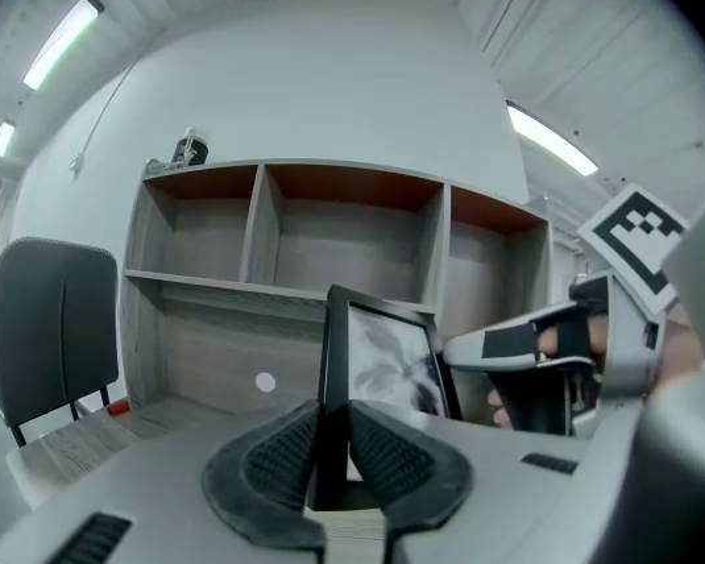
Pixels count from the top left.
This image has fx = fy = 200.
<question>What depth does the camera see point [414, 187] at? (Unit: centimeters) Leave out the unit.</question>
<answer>33.7</answer>
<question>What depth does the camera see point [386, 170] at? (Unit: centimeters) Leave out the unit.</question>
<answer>30.3</answer>
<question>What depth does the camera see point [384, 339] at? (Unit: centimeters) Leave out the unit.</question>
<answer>15.4</answer>
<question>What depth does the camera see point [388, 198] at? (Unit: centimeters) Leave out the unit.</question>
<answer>38.9</answer>
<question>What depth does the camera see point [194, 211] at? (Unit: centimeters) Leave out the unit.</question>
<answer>40.6</answer>
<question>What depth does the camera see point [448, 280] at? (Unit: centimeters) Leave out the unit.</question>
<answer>43.2</answer>
